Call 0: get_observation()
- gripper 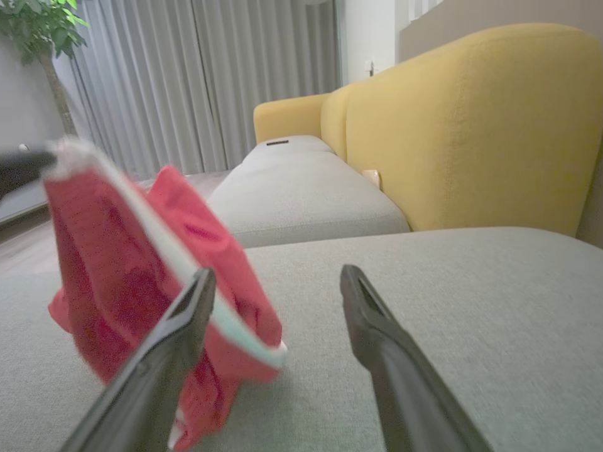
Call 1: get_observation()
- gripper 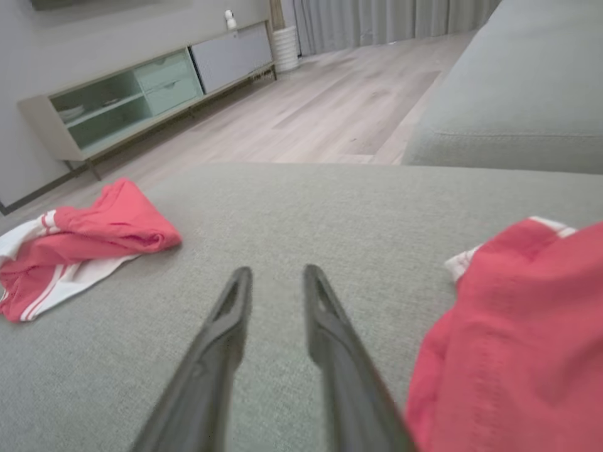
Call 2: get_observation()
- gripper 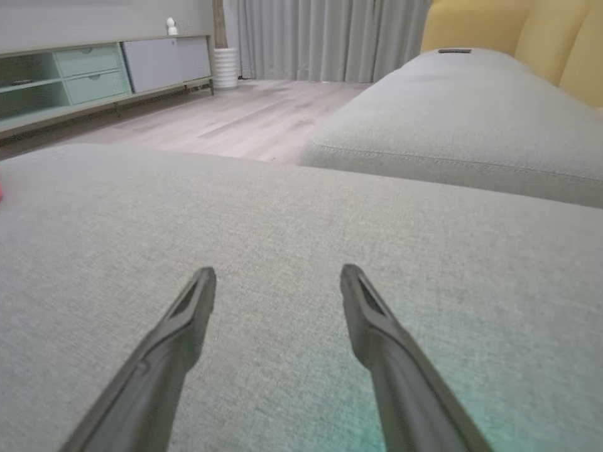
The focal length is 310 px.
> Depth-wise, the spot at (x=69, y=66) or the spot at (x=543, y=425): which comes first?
The spot at (x=543, y=425)
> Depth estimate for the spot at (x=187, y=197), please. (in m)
0.25 m
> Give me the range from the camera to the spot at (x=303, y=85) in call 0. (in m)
3.73 m
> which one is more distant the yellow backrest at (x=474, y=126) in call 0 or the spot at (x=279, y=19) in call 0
The spot at (x=279, y=19) in call 0
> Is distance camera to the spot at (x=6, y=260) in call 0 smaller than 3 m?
Yep
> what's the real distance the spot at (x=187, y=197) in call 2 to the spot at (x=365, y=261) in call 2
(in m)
0.15 m
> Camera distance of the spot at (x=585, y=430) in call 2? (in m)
0.10 m
